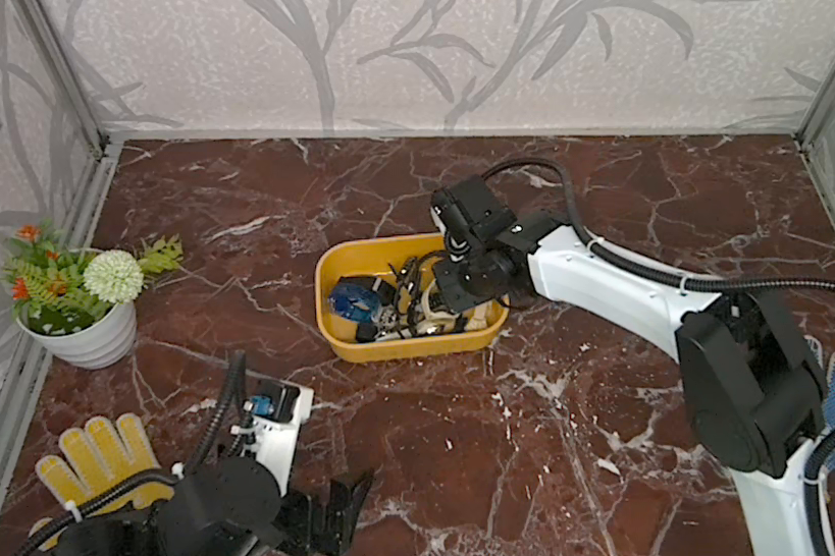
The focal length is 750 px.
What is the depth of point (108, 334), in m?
0.906
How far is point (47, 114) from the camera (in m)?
1.140
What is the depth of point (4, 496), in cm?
86.9
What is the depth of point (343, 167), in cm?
119.4
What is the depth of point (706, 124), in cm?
126.7
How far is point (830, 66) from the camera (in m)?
1.164
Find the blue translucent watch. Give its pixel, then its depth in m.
(358, 298), 0.974 m
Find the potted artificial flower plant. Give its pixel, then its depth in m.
(81, 310), 0.901 m
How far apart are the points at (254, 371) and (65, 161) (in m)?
0.512
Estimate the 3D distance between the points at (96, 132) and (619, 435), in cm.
93.3
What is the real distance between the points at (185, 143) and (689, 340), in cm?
93.3
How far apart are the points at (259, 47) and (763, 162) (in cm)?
81.1
